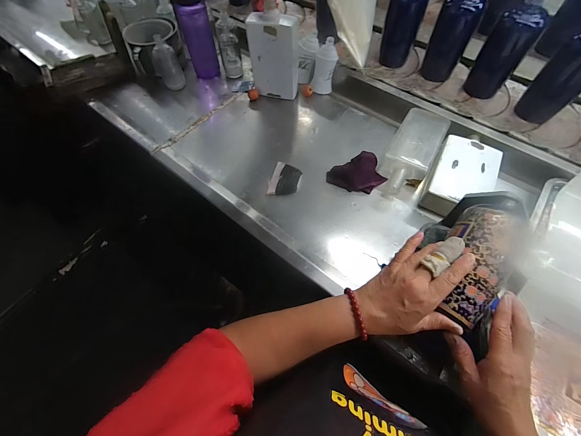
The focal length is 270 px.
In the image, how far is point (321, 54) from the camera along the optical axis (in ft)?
2.112

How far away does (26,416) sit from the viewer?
811 millimetres

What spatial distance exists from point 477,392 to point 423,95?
23.34 inches

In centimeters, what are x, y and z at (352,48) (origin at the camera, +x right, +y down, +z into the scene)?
(11.3, -30.9, 48.6)

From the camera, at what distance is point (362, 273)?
45.3 cm

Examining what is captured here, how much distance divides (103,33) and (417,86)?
95.4cm

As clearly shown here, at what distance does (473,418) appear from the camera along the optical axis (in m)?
0.306

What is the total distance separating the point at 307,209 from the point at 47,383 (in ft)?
3.373

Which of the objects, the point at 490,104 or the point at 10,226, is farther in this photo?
the point at 10,226

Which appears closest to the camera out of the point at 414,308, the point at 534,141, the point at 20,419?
the point at 414,308

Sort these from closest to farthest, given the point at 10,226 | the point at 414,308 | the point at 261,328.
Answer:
the point at 414,308
the point at 261,328
the point at 10,226

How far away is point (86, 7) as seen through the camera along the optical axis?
0.799 meters

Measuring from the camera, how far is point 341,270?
1.493 feet

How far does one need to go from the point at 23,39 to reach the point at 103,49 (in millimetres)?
350

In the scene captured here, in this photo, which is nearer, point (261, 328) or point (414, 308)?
point (414, 308)

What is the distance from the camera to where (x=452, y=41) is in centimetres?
59.1

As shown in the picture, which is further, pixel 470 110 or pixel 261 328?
pixel 470 110

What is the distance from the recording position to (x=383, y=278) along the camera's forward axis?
344mm

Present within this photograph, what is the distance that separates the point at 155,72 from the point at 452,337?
887 millimetres

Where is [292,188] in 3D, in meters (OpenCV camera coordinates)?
(0.005, -0.061, 0.547)

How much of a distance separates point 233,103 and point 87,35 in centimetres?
58.3

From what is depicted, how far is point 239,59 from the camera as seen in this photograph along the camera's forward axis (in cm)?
73.8

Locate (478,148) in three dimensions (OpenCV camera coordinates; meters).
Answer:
(0.376, -0.139, 0.535)
